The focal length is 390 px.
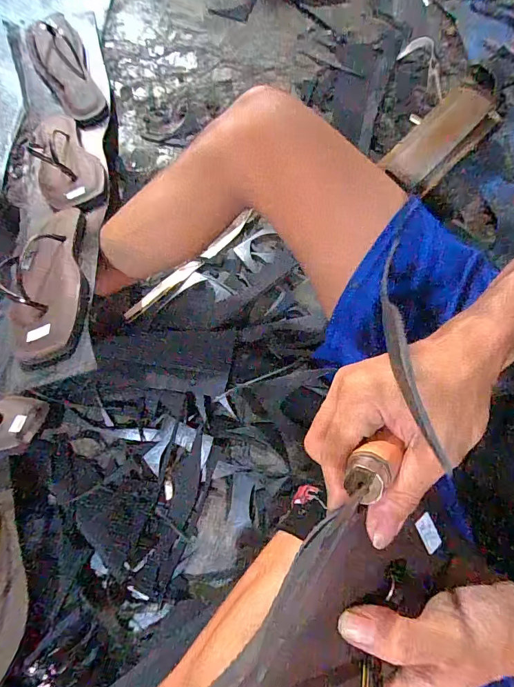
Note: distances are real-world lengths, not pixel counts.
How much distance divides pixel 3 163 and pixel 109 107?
0.191m

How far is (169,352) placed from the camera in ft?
1.717

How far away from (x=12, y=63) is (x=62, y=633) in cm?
83.9

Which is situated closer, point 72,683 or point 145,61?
point 72,683

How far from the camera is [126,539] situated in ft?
1.591

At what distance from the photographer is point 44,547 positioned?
0.465 meters

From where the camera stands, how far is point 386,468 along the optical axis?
8.27 inches

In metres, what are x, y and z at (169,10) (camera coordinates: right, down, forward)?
(-0.153, -0.584, 0.683)

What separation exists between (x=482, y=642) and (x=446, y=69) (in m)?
0.805

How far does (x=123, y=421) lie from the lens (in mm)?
516

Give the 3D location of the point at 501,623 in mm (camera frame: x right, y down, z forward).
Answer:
(134, 153, 215)

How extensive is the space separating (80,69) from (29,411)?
548 millimetres

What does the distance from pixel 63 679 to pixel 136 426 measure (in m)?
0.268

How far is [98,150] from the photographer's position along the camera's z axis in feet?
1.886

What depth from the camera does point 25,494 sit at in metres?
0.477

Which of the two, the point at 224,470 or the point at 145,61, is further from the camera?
the point at 145,61

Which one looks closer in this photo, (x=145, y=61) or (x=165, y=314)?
(x=165, y=314)

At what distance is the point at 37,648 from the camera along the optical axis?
16.59 inches

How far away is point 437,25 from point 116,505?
3.265 ft

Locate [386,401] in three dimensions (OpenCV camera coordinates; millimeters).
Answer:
(71, 32, 216)

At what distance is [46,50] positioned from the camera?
63.3cm
